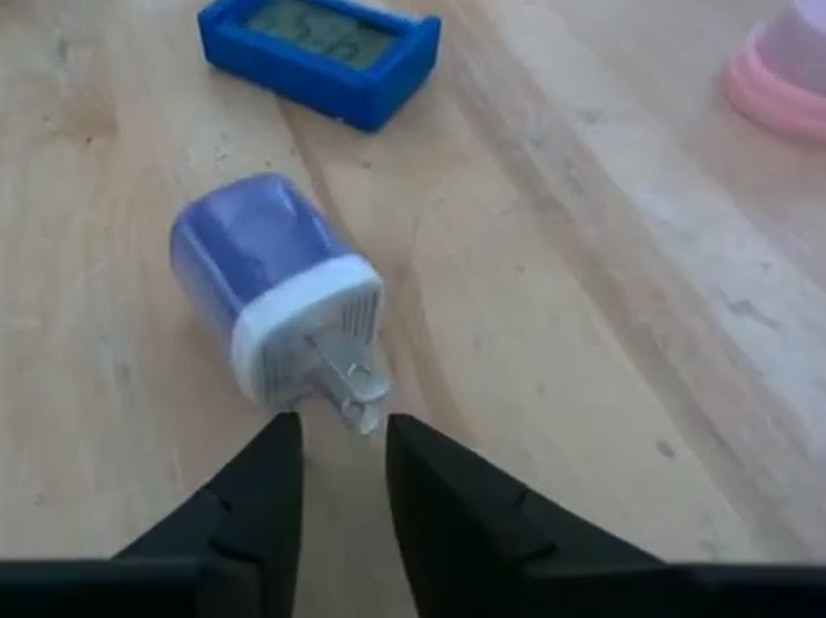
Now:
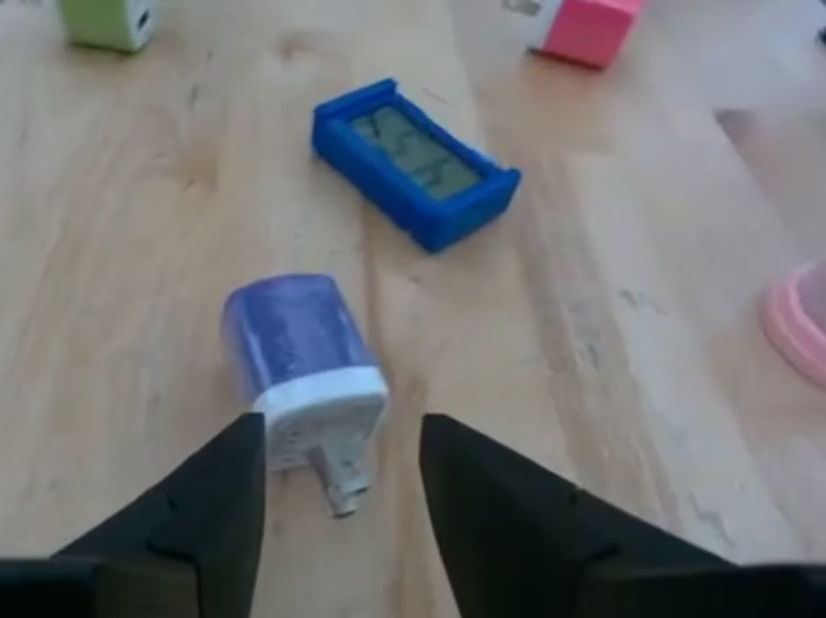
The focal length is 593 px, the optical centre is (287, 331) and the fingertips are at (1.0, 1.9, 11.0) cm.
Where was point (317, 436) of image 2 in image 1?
[313, 351]
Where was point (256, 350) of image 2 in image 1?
[216, 272]
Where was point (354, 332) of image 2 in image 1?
[321, 221]
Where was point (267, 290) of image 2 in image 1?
[211, 205]
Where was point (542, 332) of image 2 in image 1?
[514, 177]
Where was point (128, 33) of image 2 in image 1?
out of view
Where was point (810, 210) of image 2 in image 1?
out of view
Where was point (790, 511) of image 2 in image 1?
[821, 277]
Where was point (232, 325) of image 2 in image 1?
[183, 256]
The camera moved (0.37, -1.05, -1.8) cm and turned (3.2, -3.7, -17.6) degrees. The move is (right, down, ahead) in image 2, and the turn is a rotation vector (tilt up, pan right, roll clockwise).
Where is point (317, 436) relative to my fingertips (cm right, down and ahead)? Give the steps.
In image 1: (313, 351)
Lens distortion: small
Corrected for the turn = (313, 351) rotated by (-3.2, 3.7, 17.6) degrees = (339, 397)
Parallax in y = 397 - 436 = -39 px
Pixels from centre = 397 - 331 = 66 px
Depth = (focal length * move down - pixels from centre * move ahead) / parallax = (593 * (-1.05) - 66 * (-1.8)) / (-39) = (-622.65 - (-118.8)) / (-39) = -503.85 / (-39) = 12.9 cm
Right of the camera = (x - centre x) * depth / focal length = (317 - 287) * 12.9 / 593 = 0.7 cm
Down from the camera = (y - centre y) * depth / focal length = (436 - 331) * 12.9 / 593 = 2.3 cm
Offset = (right, down, depth) - fingertips = (0.7, 2.3, 12.9) - (1.0, 1.9, 11.0) = (-0.3, 0.4, 1.9) cm
Between the fingers? no
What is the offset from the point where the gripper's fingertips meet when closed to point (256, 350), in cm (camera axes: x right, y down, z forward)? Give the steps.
In image 1: (216, 272)
Lens distortion: small
Corrected for the turn = (216, 272) rotated by (-3.2, 3.7, 17.6) degrees = (270, 292)
Parallax in y = 292 - 350 = -58 px
Pixels from centre = 292 - 331 = -39 px
Depth = (focal length * move down - pixels from centre * move ahead) / parallax = (593 * (-1.05) - (-39) * (-1.8)) / (-58) = (-622.65 - 70.2) / (-58) = -692.85 / (-58) = 11.9 cm
Right of the camera = (x - centre x) * depth / focal length = (256 - 287) * 11.9 / 593 = -0.6 cm
Down from the camera = (y - centre y) * depth / focal length = (350 - 331) * 11.9 / 593 = 0.4 cm
Offset = (right, down, depth) - fingertips = (-0.6, 0.4, 11.9) - (1.0, 1.9, 11.0) = (-1.6, -1.5, 0.9) cm
Between the fingers? maybe
